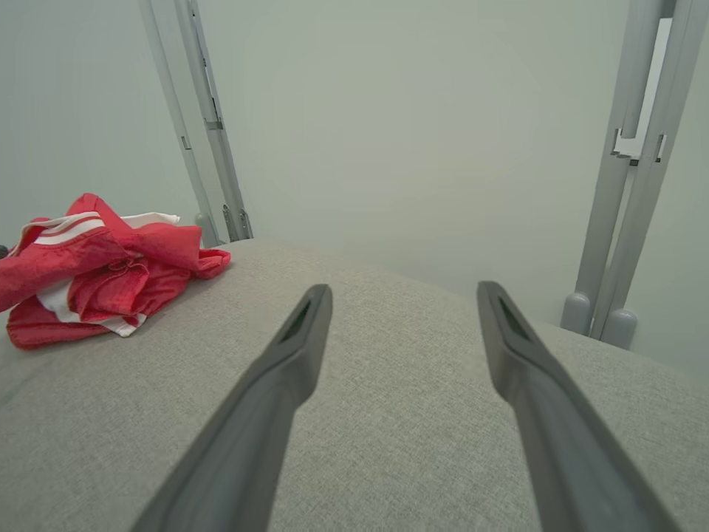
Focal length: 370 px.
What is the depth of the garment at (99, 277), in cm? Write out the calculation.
Actual size ≈ 12.3 cm
Endpoints: (59, 218), (135, 330)
Size in pixels = √((135 − 59)² + (330 − 218)²) = 135 px
Distance = focal length × actual size / size in pixels = 370 × 12.3 / 135 = 33.7 cm
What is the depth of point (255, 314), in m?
0.368
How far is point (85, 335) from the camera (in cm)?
34.6
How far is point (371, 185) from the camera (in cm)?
80.2
